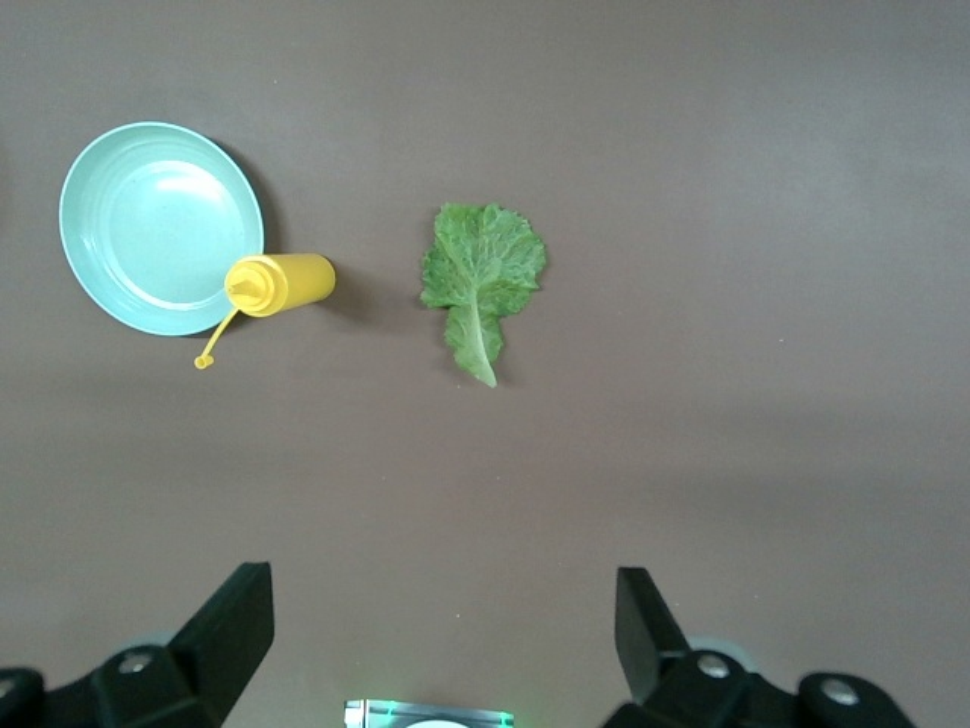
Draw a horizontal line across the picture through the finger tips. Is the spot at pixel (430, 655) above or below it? below
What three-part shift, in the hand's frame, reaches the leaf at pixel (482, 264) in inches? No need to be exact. right 0, then up 4, then forward 16
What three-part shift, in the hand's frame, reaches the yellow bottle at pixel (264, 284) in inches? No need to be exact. left 6, then up 3, then forward 11
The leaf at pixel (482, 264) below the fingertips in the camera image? no
